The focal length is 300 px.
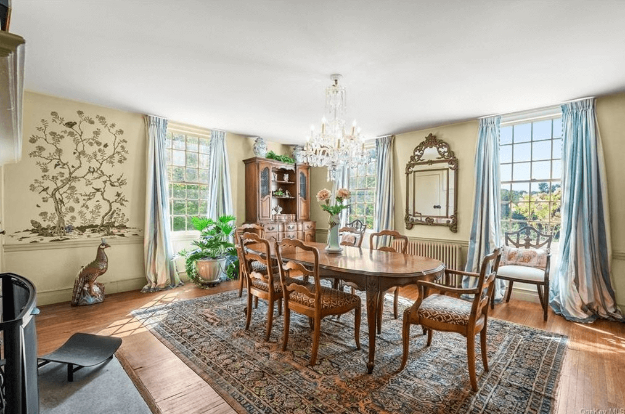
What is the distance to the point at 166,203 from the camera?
4.56 meters

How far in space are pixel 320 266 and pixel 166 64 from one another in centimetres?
238

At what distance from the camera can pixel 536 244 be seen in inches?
157

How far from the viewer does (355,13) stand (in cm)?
205

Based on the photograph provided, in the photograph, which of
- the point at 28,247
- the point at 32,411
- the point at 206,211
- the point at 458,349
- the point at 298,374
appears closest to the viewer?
the point at 32,411

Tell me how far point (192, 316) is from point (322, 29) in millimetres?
3181

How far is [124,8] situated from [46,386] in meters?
2.66

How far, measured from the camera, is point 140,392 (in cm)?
203

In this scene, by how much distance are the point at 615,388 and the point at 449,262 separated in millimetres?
2635

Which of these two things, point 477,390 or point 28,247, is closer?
point 477,390

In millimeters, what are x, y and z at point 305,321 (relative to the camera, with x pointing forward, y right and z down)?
(3268, -78, 1272)

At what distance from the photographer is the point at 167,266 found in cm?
455

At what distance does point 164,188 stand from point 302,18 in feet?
11.3

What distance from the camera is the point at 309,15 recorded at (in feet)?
6.86

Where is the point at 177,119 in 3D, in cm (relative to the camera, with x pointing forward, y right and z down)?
(465, -213, -138)

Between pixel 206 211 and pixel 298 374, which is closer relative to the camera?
pixel 298 374

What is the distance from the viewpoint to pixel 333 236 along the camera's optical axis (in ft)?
10.4

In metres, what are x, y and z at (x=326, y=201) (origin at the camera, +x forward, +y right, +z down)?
(3.21, 0.16, -0.06)

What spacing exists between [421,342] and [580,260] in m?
2.42

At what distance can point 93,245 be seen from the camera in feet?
13.6

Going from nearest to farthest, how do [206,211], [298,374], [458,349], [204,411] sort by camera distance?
[204,411], [298,374], [458,349], [206,211]

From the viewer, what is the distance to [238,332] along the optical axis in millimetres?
2971

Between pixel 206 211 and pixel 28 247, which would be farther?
pixel 206 211
